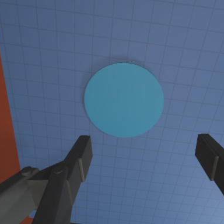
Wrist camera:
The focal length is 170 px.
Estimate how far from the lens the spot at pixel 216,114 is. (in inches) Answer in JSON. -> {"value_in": 8.1}
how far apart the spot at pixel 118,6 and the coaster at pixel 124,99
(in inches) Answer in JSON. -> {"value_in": 4.0}
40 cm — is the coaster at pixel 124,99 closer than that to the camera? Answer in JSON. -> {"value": true}
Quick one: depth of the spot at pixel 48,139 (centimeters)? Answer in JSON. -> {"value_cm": 25.3}
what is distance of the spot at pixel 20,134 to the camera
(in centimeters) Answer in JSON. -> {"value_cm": 25.5}
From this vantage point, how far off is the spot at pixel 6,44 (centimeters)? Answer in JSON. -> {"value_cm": 20.4}
